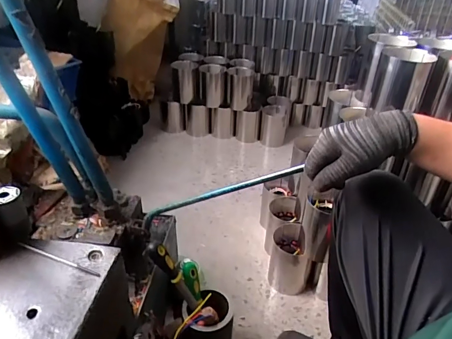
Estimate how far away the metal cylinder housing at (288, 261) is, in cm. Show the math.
Endpoints: (295, 222), (285, 295)
Actual size ≈ 20.9 cm
Size in the image = √((295 − 285)² + (295 − 222)²) = 74 px
Focal length ≈ 370 px
Distance = focal length × actual size / size in the image = 370 × 20.9 / 74 = 104.5 cm
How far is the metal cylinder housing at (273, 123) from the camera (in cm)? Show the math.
Endpoints: (275, 104), (272, 147)
Actual size ≈ 20.9 cm
Size in the image = √((275 − 272)² + (147 − 104)²) = 43 px
Distance = focal length × actual size / size in the image = 370 × 20.9 / 43 = 179.8 cm
